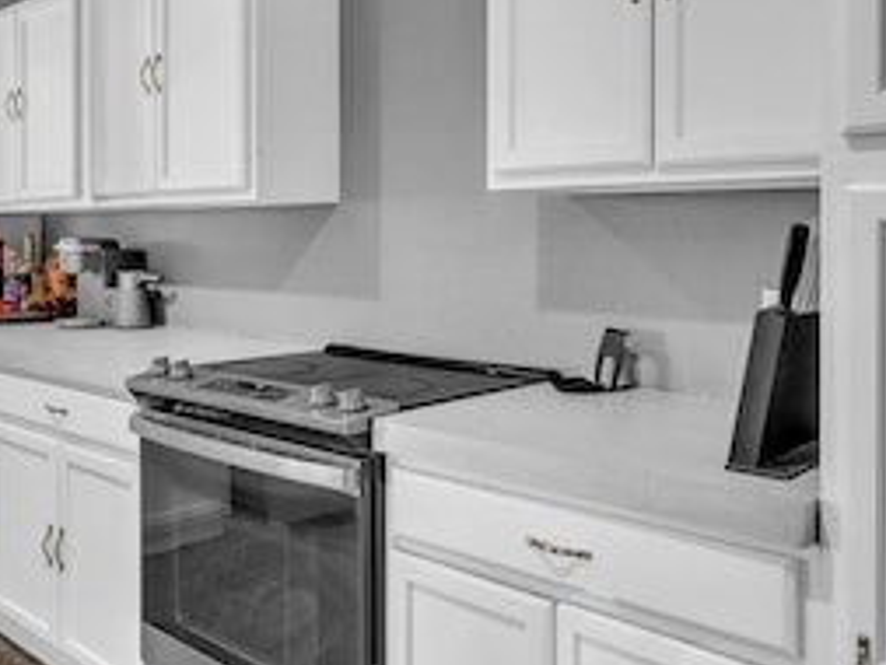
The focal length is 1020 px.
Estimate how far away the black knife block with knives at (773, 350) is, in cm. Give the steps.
Endpoints: (808, 223), (765, 477)
Physical span ≈ 38.5 cm
Span in pixels = √((808 − 765)² + (477 − 223)²) = 258 px
Depth = focal length × physical span ÷ span in pixels = 1020 × 38.5 ÷ 258 = 152.2 cm
